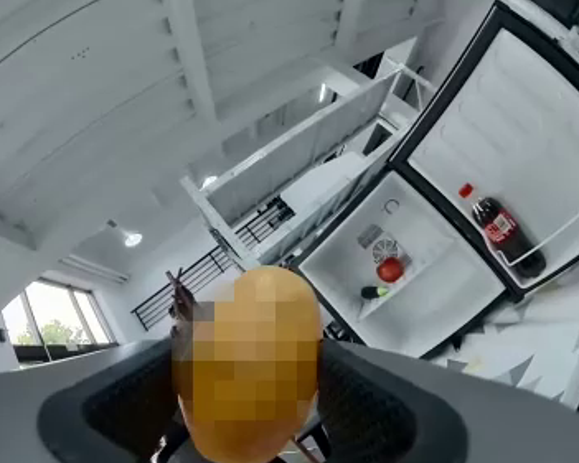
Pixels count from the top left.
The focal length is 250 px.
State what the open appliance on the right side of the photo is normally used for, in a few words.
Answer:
Keeping food and drinks cold
Tell me how far into the scene pixel <305, 262> sits, measured from the camera. No need to be exact.
Answer:
73 centimetres.
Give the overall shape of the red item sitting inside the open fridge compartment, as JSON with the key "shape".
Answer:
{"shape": "round"}
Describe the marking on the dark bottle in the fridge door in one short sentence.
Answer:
It has a red label with white markings.
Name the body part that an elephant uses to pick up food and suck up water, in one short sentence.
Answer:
An elephant uses its trunk.
